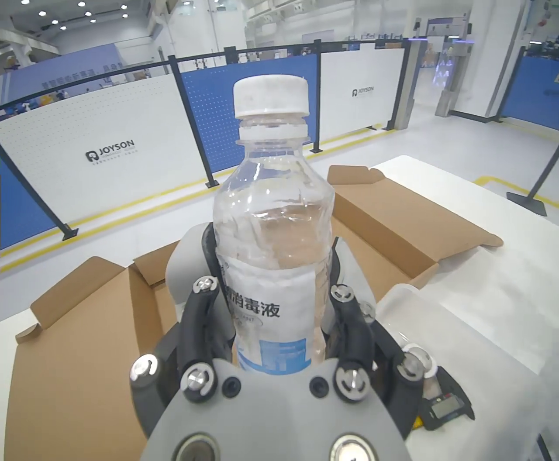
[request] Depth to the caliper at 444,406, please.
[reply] approx. 9.7 in
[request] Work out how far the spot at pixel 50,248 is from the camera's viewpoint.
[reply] approx. 71.6 in
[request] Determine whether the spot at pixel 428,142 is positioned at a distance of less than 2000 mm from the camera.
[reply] nope
